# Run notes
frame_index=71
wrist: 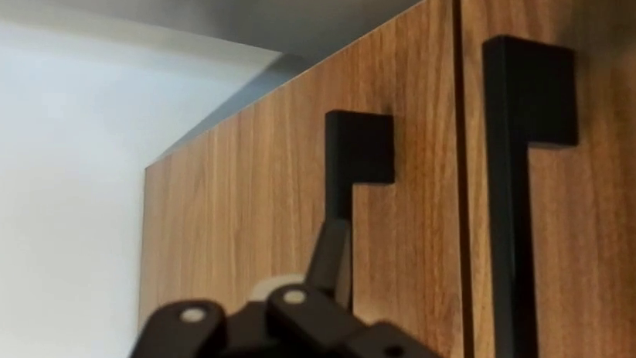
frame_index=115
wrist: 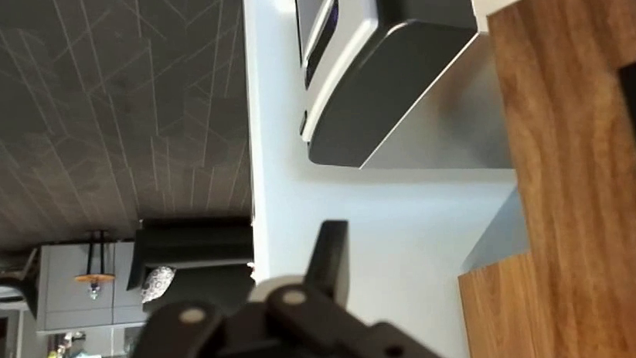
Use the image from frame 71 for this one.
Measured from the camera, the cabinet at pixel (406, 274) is 25.6 centimetres away.
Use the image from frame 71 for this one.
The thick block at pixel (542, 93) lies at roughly 17.3 centimetres from the camera.
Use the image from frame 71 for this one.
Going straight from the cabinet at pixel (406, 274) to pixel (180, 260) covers 37.9 centimetres.
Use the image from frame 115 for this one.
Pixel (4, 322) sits 721.0 centimetres from the camera.
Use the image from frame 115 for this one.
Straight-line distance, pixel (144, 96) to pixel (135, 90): 7.1 centimetres.
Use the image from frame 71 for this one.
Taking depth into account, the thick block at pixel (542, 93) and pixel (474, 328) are 9.7 centimetres apart.
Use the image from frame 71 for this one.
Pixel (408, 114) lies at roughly 26.3 centimetres from the camera.
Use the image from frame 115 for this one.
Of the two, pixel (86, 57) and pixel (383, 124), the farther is pixel (86, 57).
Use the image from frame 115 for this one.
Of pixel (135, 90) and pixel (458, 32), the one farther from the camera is pixel (135, 90).
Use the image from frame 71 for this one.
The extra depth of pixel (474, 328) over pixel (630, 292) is 5.8 centimetres.
